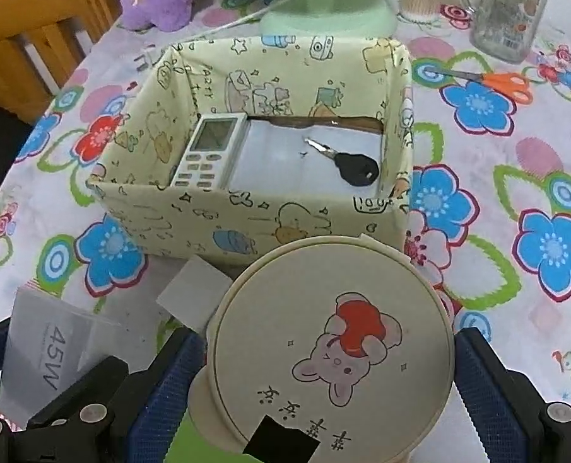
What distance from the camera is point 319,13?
0.425 metres

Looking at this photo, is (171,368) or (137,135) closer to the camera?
(171,368)

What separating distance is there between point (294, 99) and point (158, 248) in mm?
168

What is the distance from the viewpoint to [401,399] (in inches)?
4.07

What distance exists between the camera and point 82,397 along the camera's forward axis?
109mm

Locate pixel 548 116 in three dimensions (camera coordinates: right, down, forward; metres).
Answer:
(0.284, -0.128, 0.340)

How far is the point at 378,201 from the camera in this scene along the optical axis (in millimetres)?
191

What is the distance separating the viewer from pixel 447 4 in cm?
46.9

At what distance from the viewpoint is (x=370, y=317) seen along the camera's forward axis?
0.363 ft

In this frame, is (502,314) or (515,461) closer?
(515,461)

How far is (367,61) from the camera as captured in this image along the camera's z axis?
0.908 ft

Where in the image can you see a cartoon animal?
(333,358)

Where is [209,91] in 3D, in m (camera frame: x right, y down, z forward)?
(-0.070, -0.126, 0.332)

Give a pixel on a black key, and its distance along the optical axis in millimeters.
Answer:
[355, 168], 317 millimeters

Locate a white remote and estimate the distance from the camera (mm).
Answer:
(207, 151), 322 mm

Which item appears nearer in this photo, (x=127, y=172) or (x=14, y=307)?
(x=14, y=307)

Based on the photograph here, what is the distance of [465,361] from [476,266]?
19.8 centimetres

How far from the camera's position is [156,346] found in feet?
0.894

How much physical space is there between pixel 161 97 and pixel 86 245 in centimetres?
15.0

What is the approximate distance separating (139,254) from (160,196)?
116 mm
